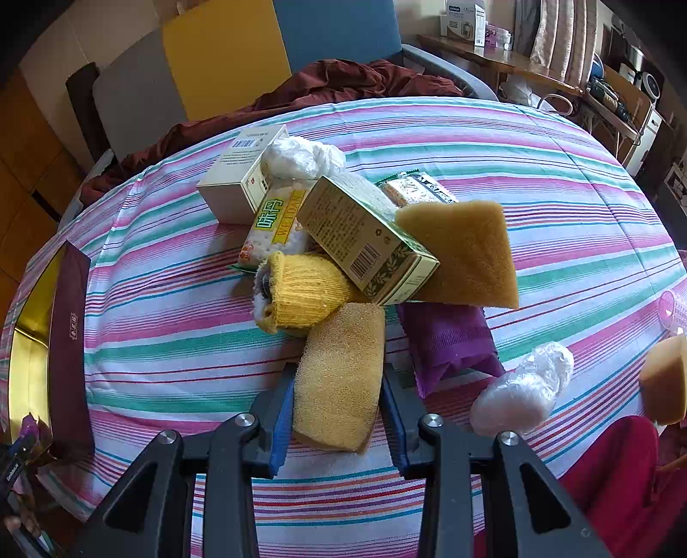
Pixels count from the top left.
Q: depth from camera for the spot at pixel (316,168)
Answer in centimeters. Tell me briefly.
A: The distance between the lens and the spot at pixel (316,168) is 20.6 cm.
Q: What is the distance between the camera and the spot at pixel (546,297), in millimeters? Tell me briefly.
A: The camera sees the spot at pixel (546,297) at a depth of 155 mm.
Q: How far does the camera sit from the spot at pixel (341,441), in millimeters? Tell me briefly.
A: The range from the camera to the spot at pixel (341,441) is 85 mm.
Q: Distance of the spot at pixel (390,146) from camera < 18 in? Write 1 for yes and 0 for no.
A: 1
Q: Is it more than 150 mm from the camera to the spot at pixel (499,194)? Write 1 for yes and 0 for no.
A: 1
